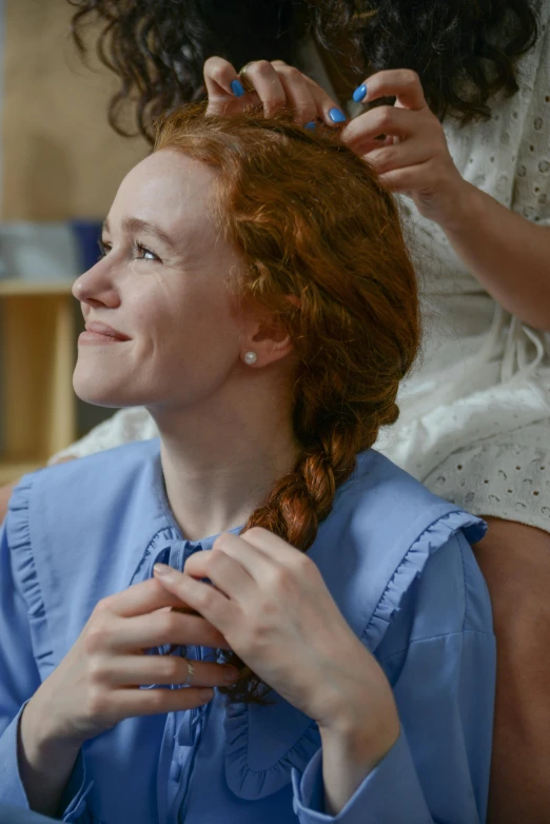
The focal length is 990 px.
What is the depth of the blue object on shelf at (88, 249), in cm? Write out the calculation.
Opposite edges: (76, 220), (86, 271)
Actual size ≈ 14.6 cm
Apparent size = √((86 − 76)² + (271 − 220)²) = 52 px
Depth = focal length × actual size / apparent size = 990 × 14.6 / 52 = 278.0 cm
